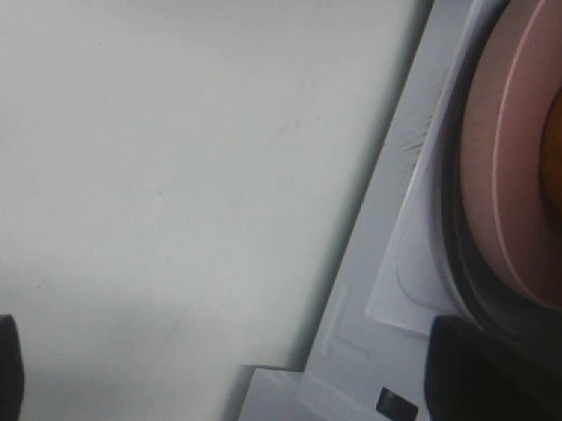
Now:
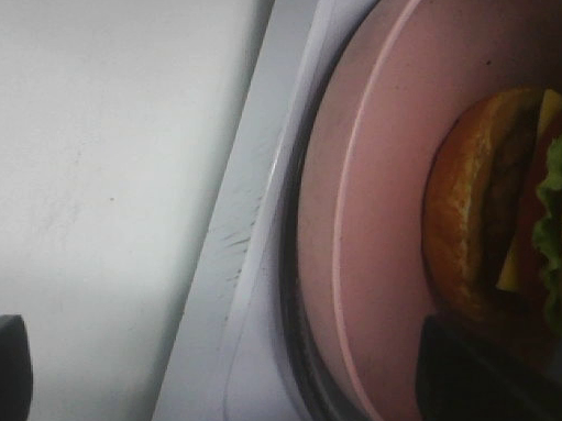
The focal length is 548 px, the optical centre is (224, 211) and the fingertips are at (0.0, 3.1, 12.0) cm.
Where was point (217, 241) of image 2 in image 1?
[393, 149]
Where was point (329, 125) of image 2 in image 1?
[494, 61]
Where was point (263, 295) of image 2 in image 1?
[426, 188]
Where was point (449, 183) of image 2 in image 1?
out of view
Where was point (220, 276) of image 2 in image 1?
[397, 170]
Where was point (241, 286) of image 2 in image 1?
[415, 175]
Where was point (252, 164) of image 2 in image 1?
[424, 93]
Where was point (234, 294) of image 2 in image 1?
[410, 180]
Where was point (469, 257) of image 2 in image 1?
out of view
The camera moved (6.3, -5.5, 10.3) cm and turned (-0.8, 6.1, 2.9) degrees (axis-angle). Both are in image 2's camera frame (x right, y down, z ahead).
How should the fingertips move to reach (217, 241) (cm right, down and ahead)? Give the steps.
Same point in image 1: (393, 149)
Lens distortion: small
With the camera's turn undone = (393, 149) rotated by (0.8, -6.1, -2.9) degrees = (328, 136)
Disparity in x = 328 - 217 = 111 px
Pixels from centre = 328 - 224 = 104 px
Depth = (focal length · move right - pixels from centre · move ahead) / disparity = (548 · 6.3 - 104 · 10.3) / 111 = (3452.4 - 1071.2) / 111 = 2381.2 / 111 = 21.5 cm
Right of the camera = (x - centre x) · depth / focal length = (217 - 224) · 21.5 / 548 = -0.3 cm
Down from the camera = (y - centre y) · depth / focal length = (241 - 211) · 21.5 / 548 = 1.2 cm
Offset = (right, down, depth) - fingertips = (-0.3, 1.2, 21.5) - (0.0, 3.1, 12.0) = (-0.3, -1.9, 9.5) cm
Between the fingers? no
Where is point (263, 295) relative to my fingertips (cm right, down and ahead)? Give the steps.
Same point in image 1: (426, 188)
Lens distortion: small
With the camera's turn undone = (426, 188) rotated by (0.8, -6.1, -2.9) degrees = (361, 173)
Disparity in y = 173 - 295 = -122 px
Pixels from centre = 173 - 211 = -38 px
Depth = (focal length · move down - pixels from centre · move ahead) / disparity = (548 · (-5.5) - (-38) · 10.3) / (-122) = (-3014 - (-391.4)) / (-122) = -2622.6 / (-122) = 21.5 cm
Right of the camera = (x - centre x) · depth / focal length = (263 - 224) · 21.5 / 548 = 1.5 cm
Down from the camera = (y - centre y) · depth / focal length = (295 - 211) · 21.5 / 548 = 3.3 cm
Offset = (right, down, depth) - fingertips = (1.5, 3.3, 21.5) - (0.0, 3.1, 12.0) = (1.5, 0.2, 9.5) cm
Between the fingers? no
